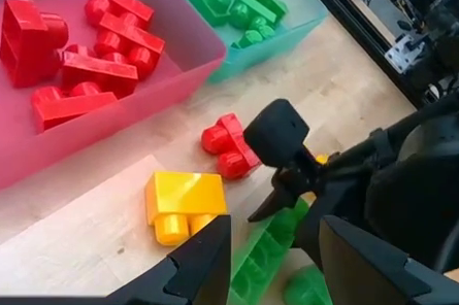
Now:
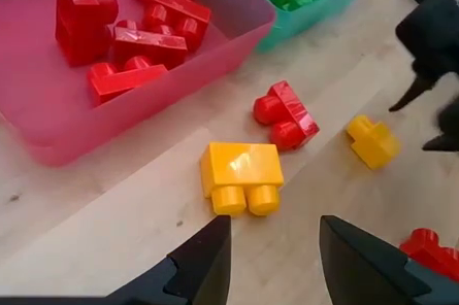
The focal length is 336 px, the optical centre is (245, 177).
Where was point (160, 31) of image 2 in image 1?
[111, 58]
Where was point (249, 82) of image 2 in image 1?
[199, 112]
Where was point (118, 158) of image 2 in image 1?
[59, 183]
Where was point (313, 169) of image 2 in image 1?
[256, 198]
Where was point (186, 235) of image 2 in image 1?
[128, 262]
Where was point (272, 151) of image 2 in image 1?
[217, 181]
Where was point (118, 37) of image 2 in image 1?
[66, 62]
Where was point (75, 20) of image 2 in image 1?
[21, 43]
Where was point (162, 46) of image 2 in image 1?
[112, 74]
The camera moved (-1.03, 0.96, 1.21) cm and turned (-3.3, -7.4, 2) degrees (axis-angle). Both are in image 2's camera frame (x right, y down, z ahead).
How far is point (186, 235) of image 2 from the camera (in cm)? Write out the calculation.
Same point in image 1: (128, 262)
Lens distortion: small
Corrected for the turn = (128, 262) rotated by (3.3, 7.4, -2) degrees = (178, 242)
Disparity in x = 178 - 186 = -8 px, too small to triangulate
Estimated depth ≈ 27.3 cm
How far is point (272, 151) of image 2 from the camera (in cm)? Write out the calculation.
Same point in image 1: (217, 181)
Lens distortion: small
Corrected for the turn = (217, 181) rotated by (3.3, 7.4, -2) degrees = (260, 162)
Disparity in x = 260 - 272 = -12 px
Pixels from centre = 260 - 245 = 15 px
Depth = (focal length · move right - pixels from centre · move ahead) / disparity = (336 · (-1.03) - 15 · 1.21) / (-12) = (-346.08 - 18.15) / (-12) = -364.23 / (-12) = 30.4 cm
